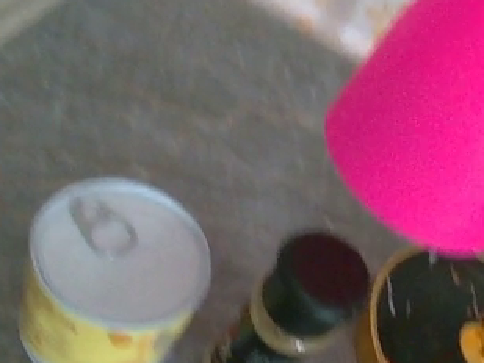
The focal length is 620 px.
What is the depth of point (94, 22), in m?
0.436
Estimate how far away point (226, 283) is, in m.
0.348
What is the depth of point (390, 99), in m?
0.200
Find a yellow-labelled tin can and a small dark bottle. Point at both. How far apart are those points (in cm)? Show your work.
Yellow-labelled tin can: at (115, 283), depth ~ 25.0 cm
Small dark bottle: at (279, 321), depth ~ 24.6 cm
Gap across the image ~ 6.8 cm
Depth gap = 25.0 - 24.6 = 0.4 cm
Total distance = sqrt(gap across the image**2 + depth gap**2) = sqrt(6.8**2 + 0.4**2) = 6.8 cm
